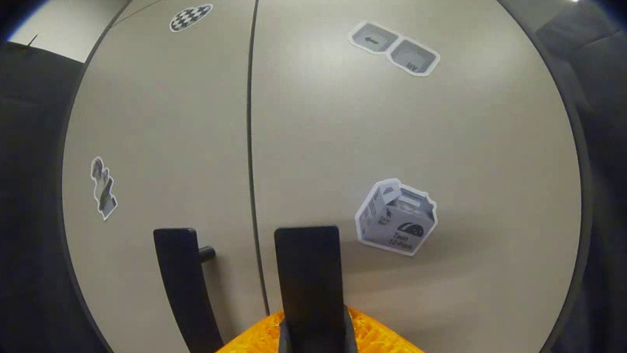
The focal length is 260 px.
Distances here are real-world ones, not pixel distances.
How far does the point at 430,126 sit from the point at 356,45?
8.5 centimetres

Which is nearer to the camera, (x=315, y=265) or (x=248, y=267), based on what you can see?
(x=315, y=265)

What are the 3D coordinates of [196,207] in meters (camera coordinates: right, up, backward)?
(-0.083, -0.023, -0.162)

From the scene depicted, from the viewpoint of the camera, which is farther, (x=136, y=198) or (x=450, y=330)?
(x=136, y=198)

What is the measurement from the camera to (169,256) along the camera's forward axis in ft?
0.365

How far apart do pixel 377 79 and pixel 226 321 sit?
0.225 meters

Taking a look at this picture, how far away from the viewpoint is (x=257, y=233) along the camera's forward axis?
15.3 centimetres

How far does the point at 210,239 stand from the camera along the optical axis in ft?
0.520

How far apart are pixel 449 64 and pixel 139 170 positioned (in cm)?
26.0

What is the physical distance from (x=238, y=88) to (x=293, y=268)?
0.469 ft

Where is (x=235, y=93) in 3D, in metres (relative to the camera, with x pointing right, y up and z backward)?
(-0.056, 0.069, -0.167)

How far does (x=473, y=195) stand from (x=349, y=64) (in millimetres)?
129

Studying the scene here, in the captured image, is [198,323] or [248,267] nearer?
[198,323]

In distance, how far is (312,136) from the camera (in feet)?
0.505

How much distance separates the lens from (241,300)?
0.152 meters

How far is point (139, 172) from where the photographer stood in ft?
0.564

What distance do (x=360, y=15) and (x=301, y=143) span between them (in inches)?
5.25

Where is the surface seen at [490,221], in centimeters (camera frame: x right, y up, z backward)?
(11.8, -3.1, -13.4)

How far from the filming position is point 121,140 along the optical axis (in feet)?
0.587

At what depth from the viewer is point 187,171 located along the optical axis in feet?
0.543

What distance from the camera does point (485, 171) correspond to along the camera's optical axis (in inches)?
5.43
